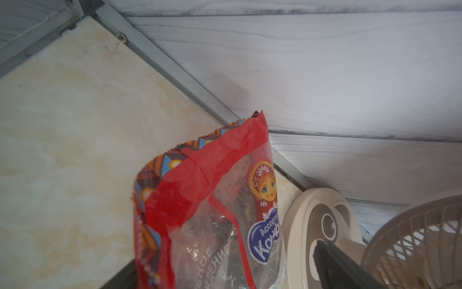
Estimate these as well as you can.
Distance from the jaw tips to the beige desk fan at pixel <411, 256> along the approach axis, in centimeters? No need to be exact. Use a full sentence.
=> Counting only the direction the gripper points, the beige desk fan at pixel <411, 256> is ahead of the jaw tips by 3 centimeters.
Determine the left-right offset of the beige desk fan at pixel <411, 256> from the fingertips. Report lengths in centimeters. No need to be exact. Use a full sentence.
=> For the fingers to line up with the beige desk fan at pixel <411, 256>, the hand should shift 17 centimeters to the right.
